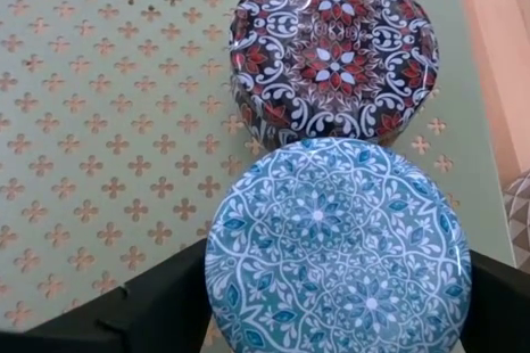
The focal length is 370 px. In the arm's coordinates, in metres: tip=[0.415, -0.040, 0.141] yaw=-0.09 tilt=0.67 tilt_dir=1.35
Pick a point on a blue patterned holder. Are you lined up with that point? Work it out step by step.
Blue patterned holder: at (338, 264)
Where the gripper would land, going straight down: (332, 259)
Error right in the picture ≈ -0.004 m
Error up in the picture ≈ -0.004 m
Picture right, in the arm's axes = (cos(yaw), sin(yaw)) = (cos(-0.09), sin(-0.09)) = (0.996, -0.090)
Picture up, in the arm's axes = (-sin(yaw), cos(yaw)) = (0.090, 0.996)
Move = error right · picture right + error up · picture up = -0.004 · (0.996, -0.090) + (-0.004) · (0.090, 0.996) = (-0.004, -0.004) m
Goal = tip + move = (0.415, -0.040) + (-0.004, -0.004) = (0.411, -0.044) m
Distance to move = √((-0.004)² + (-0.004)²) = 0.006 m
Lined up (within 0.02 m)? 0.006 < 0.02, so yes
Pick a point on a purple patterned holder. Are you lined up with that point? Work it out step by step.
Purple patterned holder: at (332, 59)
Where the gripper would land, going straight down: (332, 259)
Error right in the picture ≈ -0.003 m
Error up in the picture ≈ 0.053 m
Picture right, in the arm's axes = (cos(yaw), sin(yaw)) = (cos(-0.09), sin(-0.09)) = (0.996, -0.090)
Picture up, in the arm's axes = (-sin(yaw), cos(yaw)) = (0.090, 0.996)
Move = error right · picture right + error up · picture up = -0.003 · (0.996, -0.090) + 0.053 · (0.090, 0.996) = (0.002, 0.053) m
Goal = tip + move = (0.415, -0.040) + (0.002, 0.053) = (0.417, 0.013) m
Distance to move = √(0.002² + 0.053²) = 0.053 m
Lined up (within 0.02 m)? 0.053 ≥ 0.02, so no
